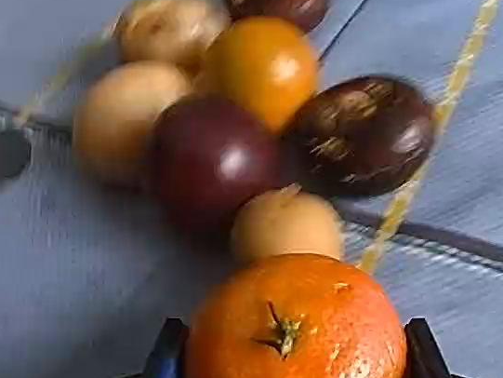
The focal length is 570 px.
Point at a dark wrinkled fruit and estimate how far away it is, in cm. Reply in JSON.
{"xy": [364, 136], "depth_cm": 15.8}
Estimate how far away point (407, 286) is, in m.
0.148
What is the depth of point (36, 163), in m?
0.200
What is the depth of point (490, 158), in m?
0.171
